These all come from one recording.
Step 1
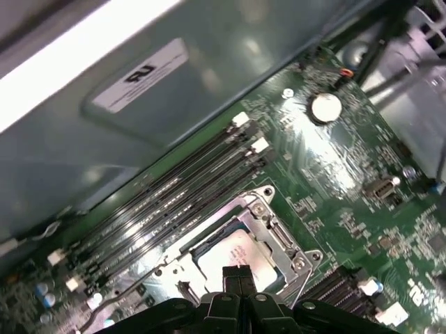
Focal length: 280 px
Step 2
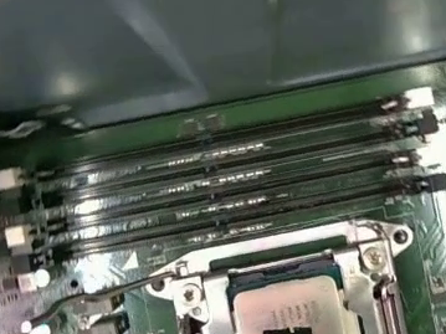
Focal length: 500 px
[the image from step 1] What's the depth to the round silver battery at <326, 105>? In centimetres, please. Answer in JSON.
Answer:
{"result_cm": 19}
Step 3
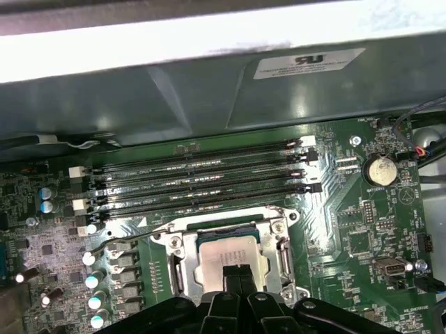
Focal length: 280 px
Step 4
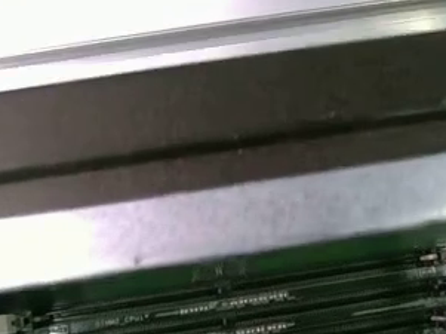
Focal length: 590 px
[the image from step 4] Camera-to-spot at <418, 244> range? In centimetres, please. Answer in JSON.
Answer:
{"result_cm": 20}
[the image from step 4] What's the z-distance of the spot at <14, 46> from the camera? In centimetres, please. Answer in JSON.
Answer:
{"result_cm": 24}
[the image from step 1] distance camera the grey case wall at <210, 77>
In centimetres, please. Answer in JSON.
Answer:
{"result_cm": 12}
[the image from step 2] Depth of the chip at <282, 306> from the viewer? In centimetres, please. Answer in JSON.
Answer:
{"result_cm": 18}
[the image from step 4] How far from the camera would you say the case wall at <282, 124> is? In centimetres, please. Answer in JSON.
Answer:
{"result_cm": 5}
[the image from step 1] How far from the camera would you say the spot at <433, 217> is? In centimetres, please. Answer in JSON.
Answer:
{"result_cm": 19}
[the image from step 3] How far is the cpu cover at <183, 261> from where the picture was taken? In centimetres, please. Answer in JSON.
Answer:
{"result_cm": 18}
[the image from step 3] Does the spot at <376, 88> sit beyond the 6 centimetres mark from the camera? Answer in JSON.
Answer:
{"result": true}
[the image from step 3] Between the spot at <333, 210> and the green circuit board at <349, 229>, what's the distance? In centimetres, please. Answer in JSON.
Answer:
{"result_cm": 2}
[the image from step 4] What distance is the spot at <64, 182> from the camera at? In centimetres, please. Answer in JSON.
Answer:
{"result_cm": 6}
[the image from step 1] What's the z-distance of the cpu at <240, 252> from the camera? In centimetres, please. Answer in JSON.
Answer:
{"result_cm": 18}
